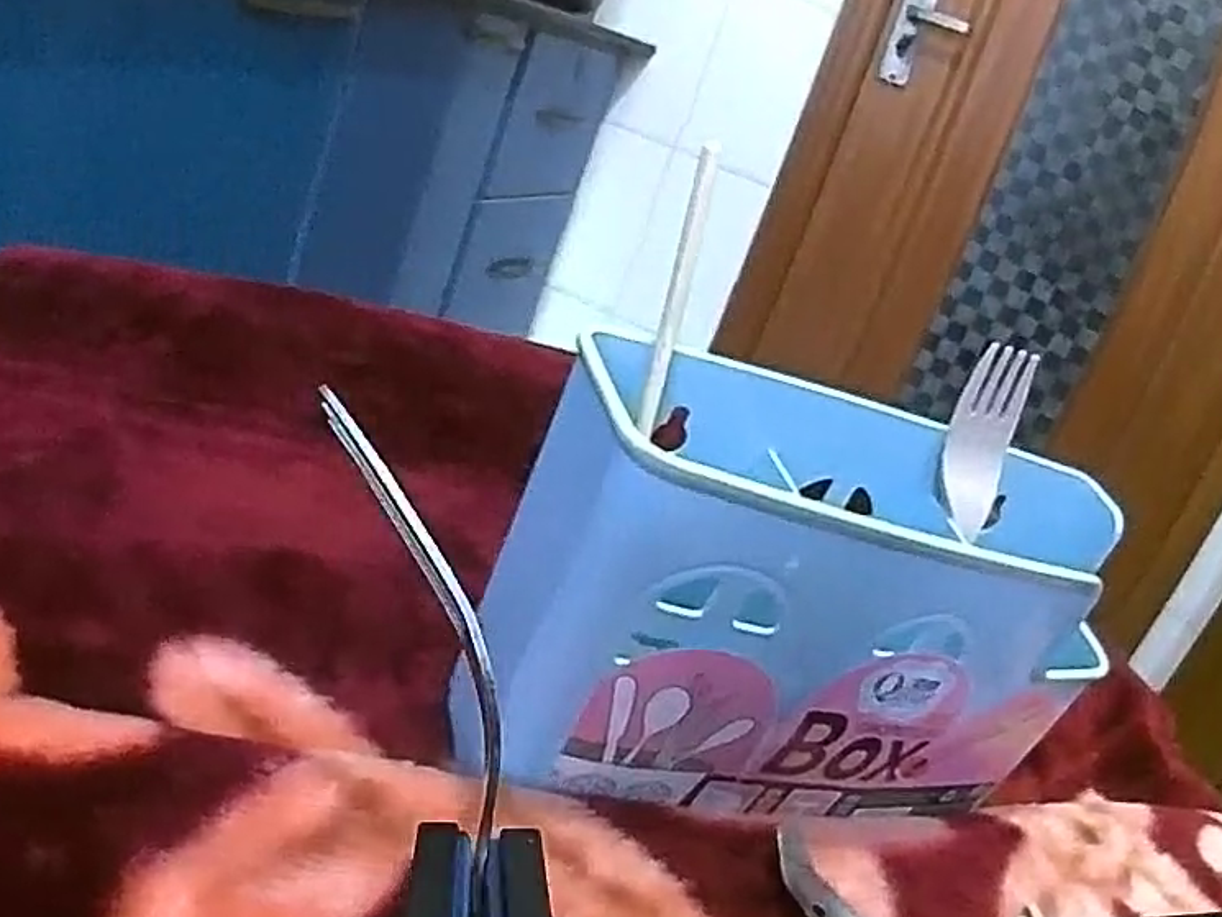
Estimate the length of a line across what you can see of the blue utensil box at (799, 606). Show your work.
True size ~ 12.0 cm
Endpoints: (753, 812), (847, 396)
Size in pixels = sqrt((847 - 753)**2 + (812 - 396)**2) = 426 px
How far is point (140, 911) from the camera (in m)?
0.190
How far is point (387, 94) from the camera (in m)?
0.913
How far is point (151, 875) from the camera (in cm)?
19.7
